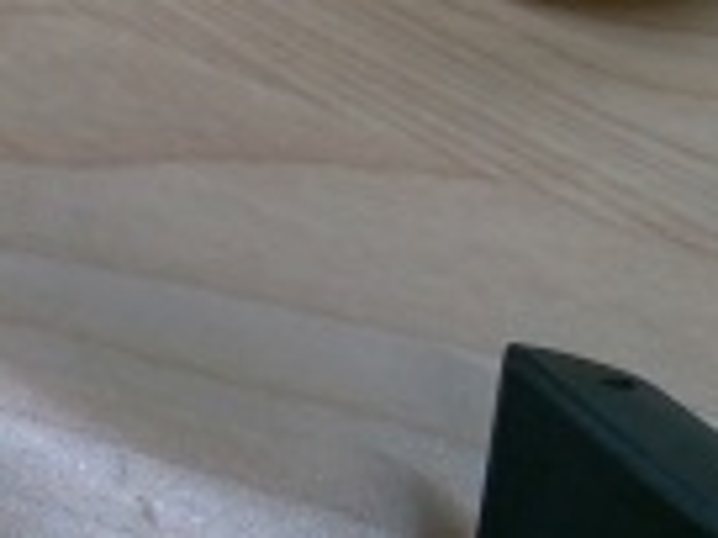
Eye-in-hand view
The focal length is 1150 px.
What is the depth value of pixel (646, 192)? (Unit: millimeters) Number only. -> 138
Tell me how far into the scene pixel (599, 239) sits, measured from the camera. (Unit: millimeters) Number only. -> 134
i need the depth for pixel (504, 34)
(Unit: millimeters) Number only. -> 149
Has pixel (150, 234) got more than 78 millimeters of space between it and the camera? True or false? -> True.
What's the depth to pixel (356, 208)? (Unit: millimeters) Number only. -> 131
